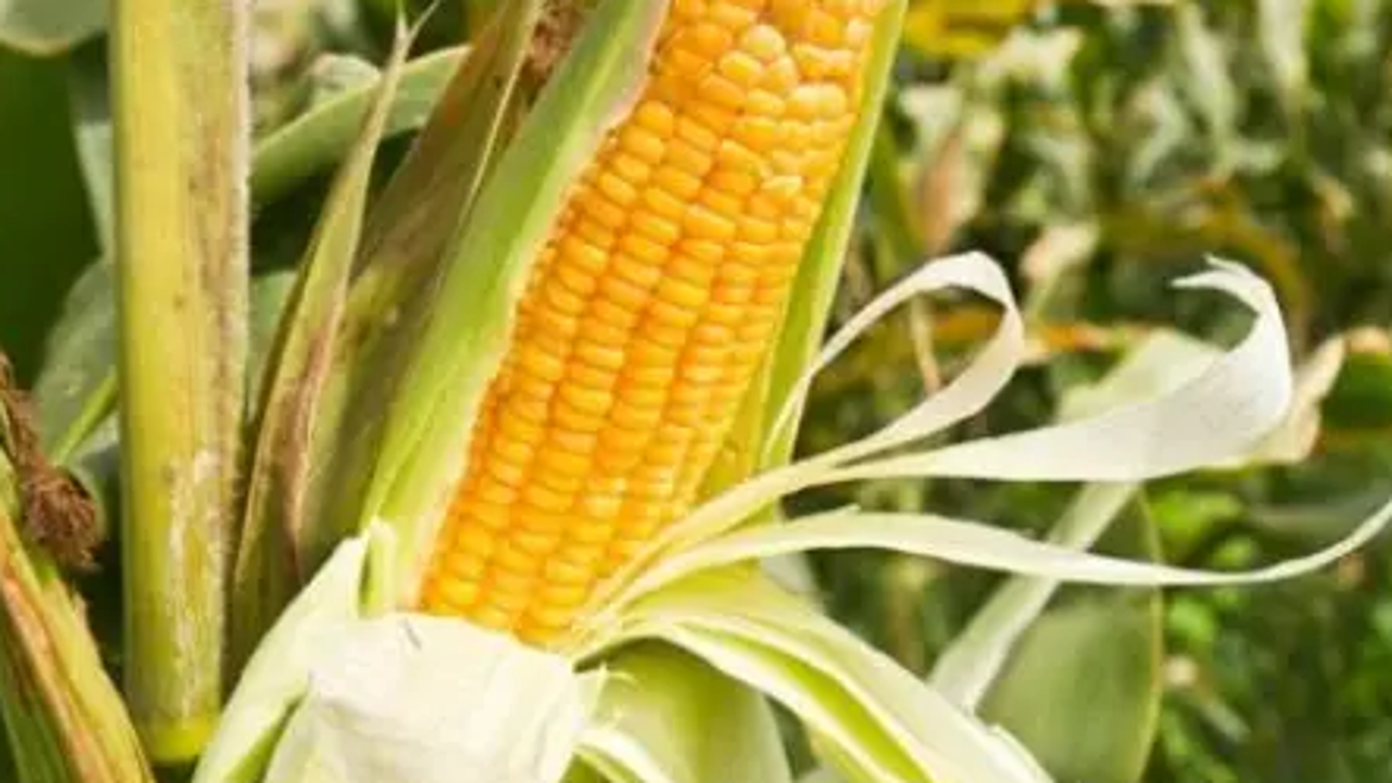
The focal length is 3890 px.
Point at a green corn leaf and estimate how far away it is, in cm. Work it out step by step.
Position in the image: (306, 382)
Edges: (243, 652), (400, 29)
Apparent size = sqrt((400 - 243)**2 + (652 - 29)**2) = 642 px
Actual size ~ 12.3 cm
Distance = focal length * actual size / apparent size = 3890 * 12.3 / 642 = 74.5 cm
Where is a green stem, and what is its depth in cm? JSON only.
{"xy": [177, 240], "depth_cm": 71.7}
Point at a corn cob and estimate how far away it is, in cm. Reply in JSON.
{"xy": [680, 234], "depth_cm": 74.8}
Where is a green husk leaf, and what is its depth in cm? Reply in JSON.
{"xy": [1051, 451], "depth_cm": 77.8}
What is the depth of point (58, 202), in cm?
115.0
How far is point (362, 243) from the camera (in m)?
0.786
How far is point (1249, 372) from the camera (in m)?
0.755
